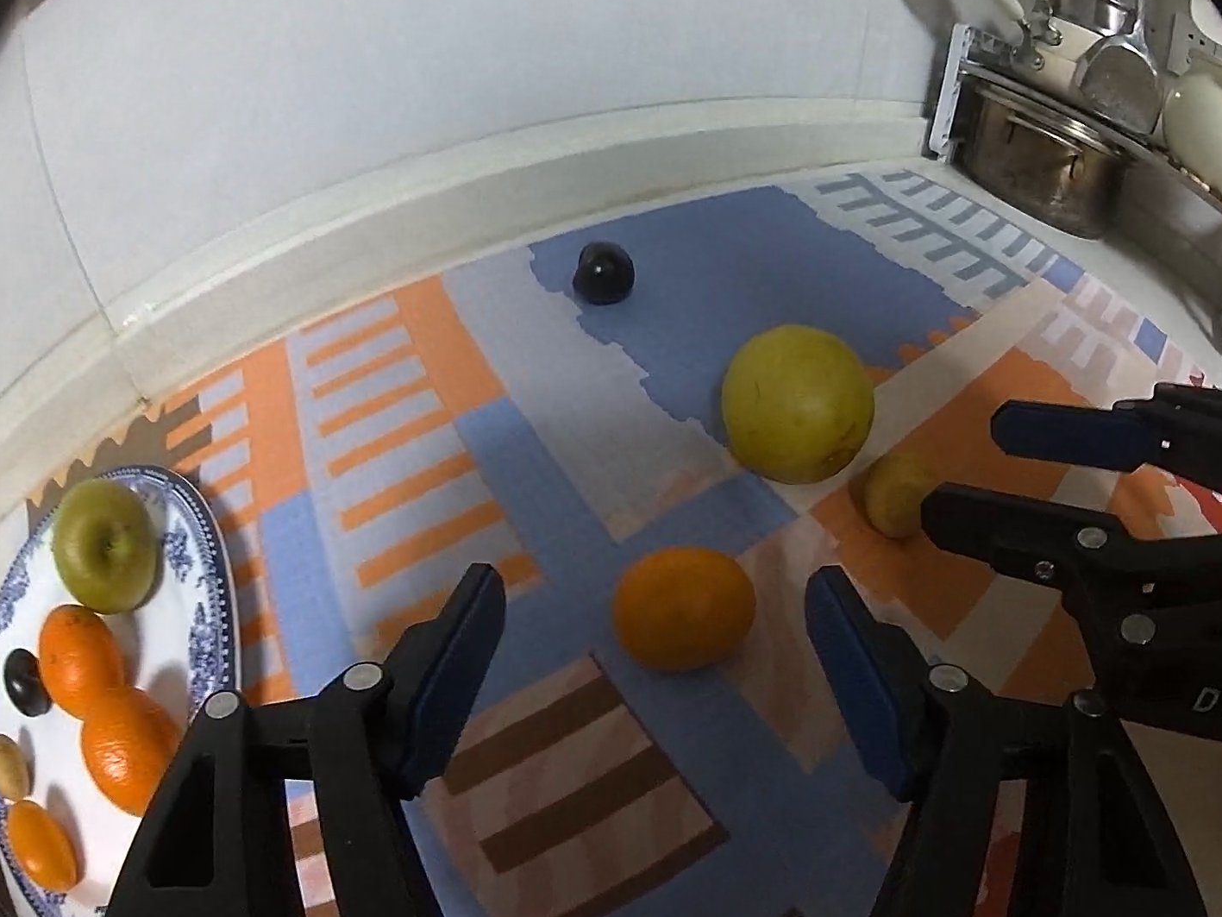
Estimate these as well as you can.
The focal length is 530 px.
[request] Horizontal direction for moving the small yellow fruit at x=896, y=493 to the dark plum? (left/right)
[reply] left
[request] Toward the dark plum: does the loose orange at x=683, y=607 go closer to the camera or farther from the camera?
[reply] farther
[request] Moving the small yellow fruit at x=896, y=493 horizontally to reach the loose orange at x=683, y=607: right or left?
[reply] left
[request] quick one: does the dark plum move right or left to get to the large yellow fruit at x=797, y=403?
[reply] right
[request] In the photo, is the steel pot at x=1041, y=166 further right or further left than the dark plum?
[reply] right
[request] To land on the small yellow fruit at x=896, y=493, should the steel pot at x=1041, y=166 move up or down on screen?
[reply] down
